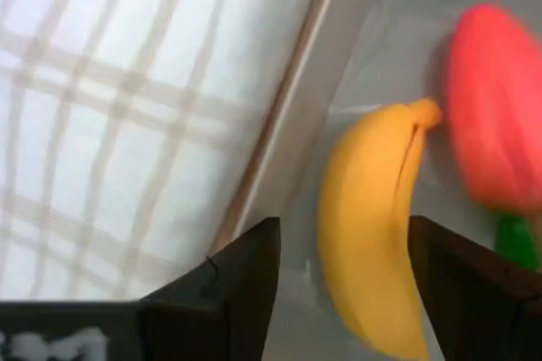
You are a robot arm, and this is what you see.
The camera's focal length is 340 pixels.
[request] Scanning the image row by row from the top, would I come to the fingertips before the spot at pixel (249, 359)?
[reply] Yes
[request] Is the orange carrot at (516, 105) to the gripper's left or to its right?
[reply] Right
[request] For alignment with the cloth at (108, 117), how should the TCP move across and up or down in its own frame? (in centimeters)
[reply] Left: 8.5 cm / up: 3.0 cm
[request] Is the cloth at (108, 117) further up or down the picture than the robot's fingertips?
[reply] Up
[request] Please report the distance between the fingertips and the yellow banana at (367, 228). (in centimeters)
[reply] 0.9 cm
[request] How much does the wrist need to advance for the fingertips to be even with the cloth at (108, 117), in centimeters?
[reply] 2.9 cm
